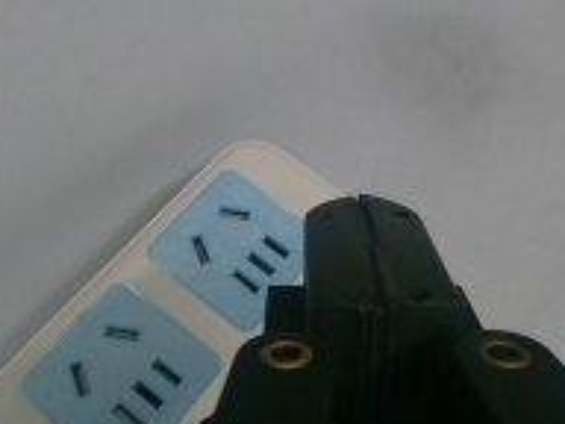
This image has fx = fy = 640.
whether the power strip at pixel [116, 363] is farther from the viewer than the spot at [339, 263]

Yes.

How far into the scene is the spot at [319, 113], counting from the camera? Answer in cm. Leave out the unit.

22.4

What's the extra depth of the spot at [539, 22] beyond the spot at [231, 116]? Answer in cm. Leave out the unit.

4.0

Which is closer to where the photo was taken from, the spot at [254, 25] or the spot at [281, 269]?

spot at [281, 269]

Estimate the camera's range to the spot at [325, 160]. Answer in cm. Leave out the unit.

21.6

